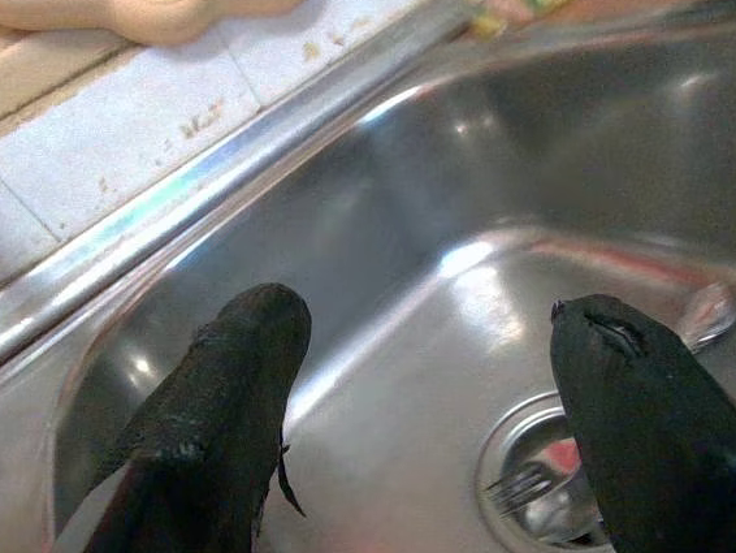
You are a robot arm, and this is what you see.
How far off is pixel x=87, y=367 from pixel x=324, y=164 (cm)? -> Around 19.0 cm.
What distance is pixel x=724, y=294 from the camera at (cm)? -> Around 30.8 cm.
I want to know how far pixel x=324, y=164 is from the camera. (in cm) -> Around 36.1 cm.
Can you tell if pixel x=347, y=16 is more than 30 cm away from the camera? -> Yes.
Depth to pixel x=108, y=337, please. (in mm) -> Around 301 mm.
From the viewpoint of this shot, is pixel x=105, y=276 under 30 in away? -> Yes.
